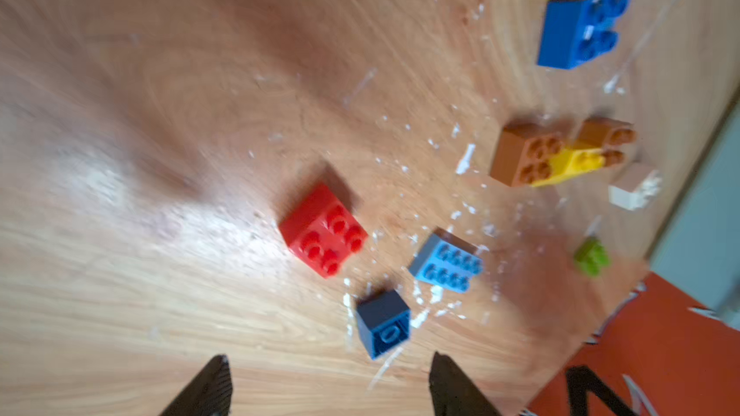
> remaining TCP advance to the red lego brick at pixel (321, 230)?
5.3 cm
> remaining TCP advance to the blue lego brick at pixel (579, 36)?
11.2 cm
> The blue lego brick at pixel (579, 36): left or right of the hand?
Right
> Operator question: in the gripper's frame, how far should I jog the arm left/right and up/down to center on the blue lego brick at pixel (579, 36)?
Right 13.3 cm, up 9.2 cm
